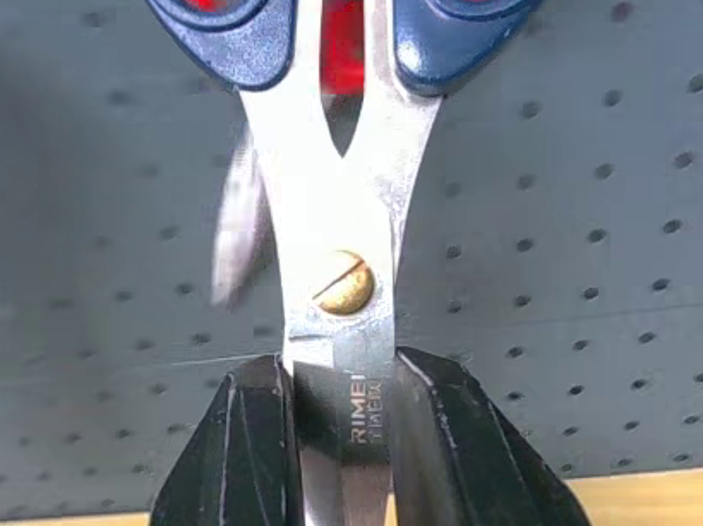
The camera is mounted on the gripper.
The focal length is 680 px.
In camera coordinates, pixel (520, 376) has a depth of 11 inches.
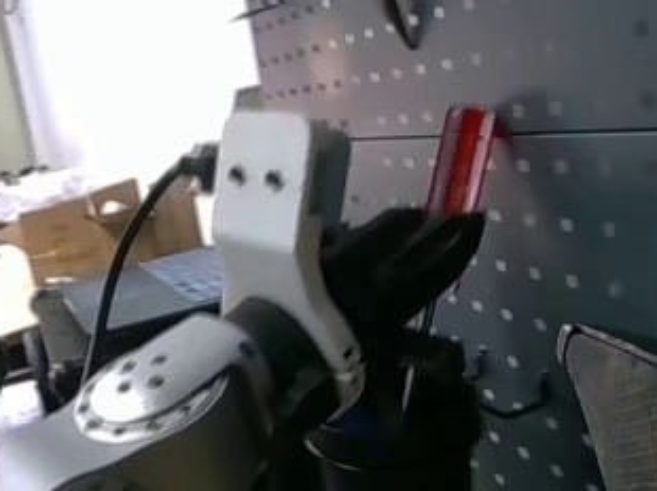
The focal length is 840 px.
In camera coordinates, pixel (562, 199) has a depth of 14 inches.
